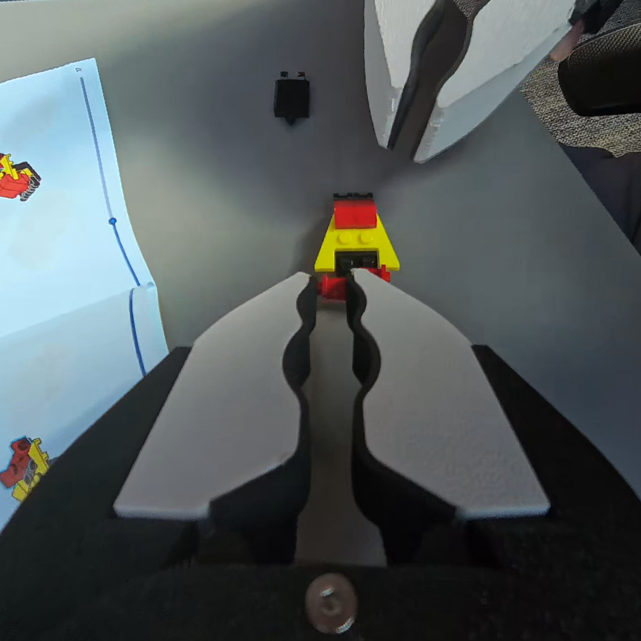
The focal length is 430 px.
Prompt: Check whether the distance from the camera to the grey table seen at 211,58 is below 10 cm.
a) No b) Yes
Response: a

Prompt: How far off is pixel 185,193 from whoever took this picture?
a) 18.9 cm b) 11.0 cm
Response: a

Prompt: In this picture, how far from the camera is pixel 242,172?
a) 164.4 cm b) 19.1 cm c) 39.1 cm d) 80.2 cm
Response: b

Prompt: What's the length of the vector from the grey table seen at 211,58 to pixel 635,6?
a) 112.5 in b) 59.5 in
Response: b

